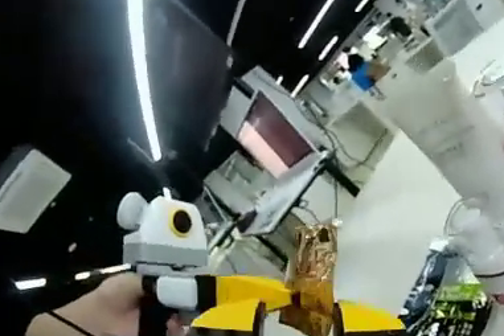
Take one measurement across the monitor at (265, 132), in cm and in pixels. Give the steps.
Physical span ≈ 21.1 cm
Edge pixels: (247, 112), (294, 164)
Span in the image = sqrt((294 - 247)^2 + (164 - 112)^2) = 70 px
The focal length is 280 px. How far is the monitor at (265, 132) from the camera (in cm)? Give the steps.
Depth = focal length * physical span / span in the image = 280 * 21.1 / 70 = 84.4 cm
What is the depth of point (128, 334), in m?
0.202
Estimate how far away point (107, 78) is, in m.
2.266
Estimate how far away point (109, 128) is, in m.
2.836
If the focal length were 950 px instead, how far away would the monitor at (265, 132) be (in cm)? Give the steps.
Depth = focal length * physical span / span in the image = 950 * 21.1 / 70 = 286.4 cm
